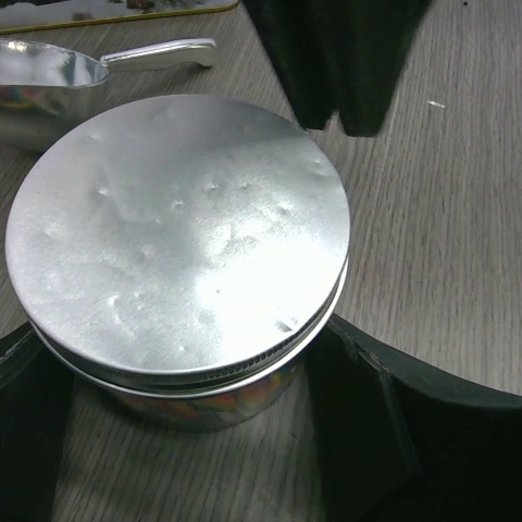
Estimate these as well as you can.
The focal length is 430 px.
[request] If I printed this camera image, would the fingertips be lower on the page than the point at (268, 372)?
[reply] no
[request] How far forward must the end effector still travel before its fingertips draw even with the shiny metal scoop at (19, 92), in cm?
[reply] 7 cm
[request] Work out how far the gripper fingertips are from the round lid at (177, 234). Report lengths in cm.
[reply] 6 cm
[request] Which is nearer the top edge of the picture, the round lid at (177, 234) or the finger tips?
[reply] the round lid at (177, 234)
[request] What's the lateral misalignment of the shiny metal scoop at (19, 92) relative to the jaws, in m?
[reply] left by 0.06 m
